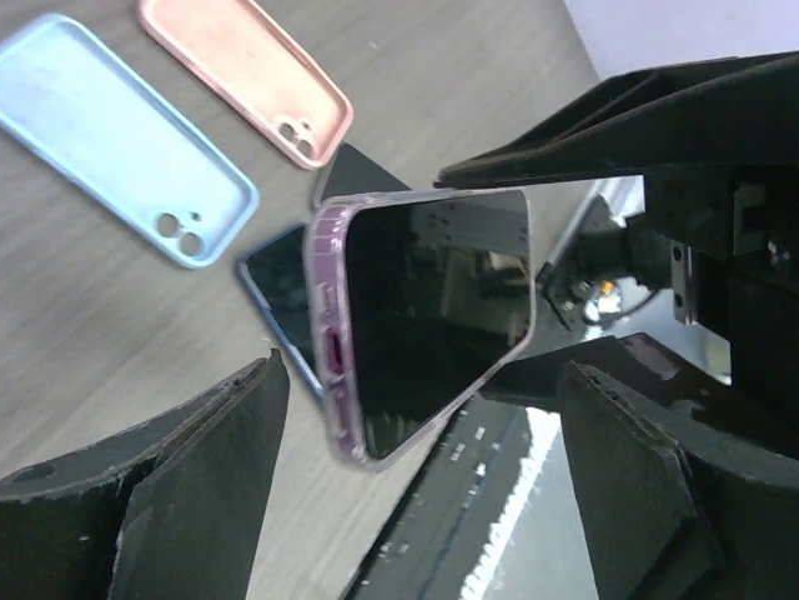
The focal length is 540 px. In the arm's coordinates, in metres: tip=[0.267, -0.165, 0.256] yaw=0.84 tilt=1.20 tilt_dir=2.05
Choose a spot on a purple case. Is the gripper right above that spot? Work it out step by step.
Purple case: pixel (327, 228)
Going straight down, the gripper lands at: (409, 369)
Gap right in the image: about -0.036 m
Gap up in the image: about 0.031 m
Image right, in the arm's axes = (cos(yaw), sin(yaw)) = (cos(0.84), sin(0.84)) = (0.667, 0.745)
Image up, in the arm's axes = (-sin(yaw), cos(yaw)) = (-0.745, 0.667)
Move = gap right * image right + gap up * image up = -0.036 * (0.667, 0.745) + 0.031 * (-0.745, 0.667) = (-0.047, -0.006) m
Goal = tip + move = (0.267, -0.165) + (-0.047, -0.006) = (0.220, -0.171) m
Length of the move = sqrt((-0.047)^2 + (-0.006)^2) = 0.047 m
Lined up (within 0.02 m)? 0.047 >= 0.02, so no
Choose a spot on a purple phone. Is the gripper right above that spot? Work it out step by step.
Purple phone: pixel (418, 265)
Going straight down, the gripper lands at: (409, 369)
Gap right in the image: about 0.001 m
Gap up in the image: about 0.030 m
Image right, in the arm's axes = (cos(yaw), sin(yaw)) = (cos(0.84), sin(0.84)) = (0.667, 0.745)
Image up, in the arm's axes = (-sin(yaw), cos(yaw)) = (-0.745, 0.667)
Move = gap right * image right + gap up * image up = 0.001 * (0.667, 0.745) + 0.030 * (-0.745, 0.667) = (-0.022, 0.021) m
Goal = tip + move = (0.267, -0.165) + (-0.022, 0.021) = (0.245, -0.144) m
Length of the move = sqrt((-0.022)^2 + 0.021^2) = 0.030 m
Lined up (within 0.02 m)? 0.030 >= 0.02, so no
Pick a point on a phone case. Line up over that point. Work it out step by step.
Phone case: pixel (51, 86)
Going straight down, the gripper lands at: (409, 369)
Gap right in the image: about -0.073 m
Gap up in the image: about 0.165 m
Image right, in the arm's axes = (cos(yaw), sin(yaw)) = (cos(0.84), sin(0.84)) = (0.667, 0.745)
Image up, in the arm's axes = (-sin(yaw), cos(yaw)) = (-0.745, 0.667)
Move = gap right * image right + gap up * image up = -0.073 * (0.667, 0.745) + 0.165 * (-0.745, 0.667) = (-0.172, 0.056) m
Goal = tip + move = (0.267, -0.165) + (-0.172, 0.056) = (0.095, -0.109) m
Length of the move = sqrt((-0.172)^2 + 0.056^2) = 0.181 m
Already lined up (within 0.02 m)? 0.181 >= 0.02, so no
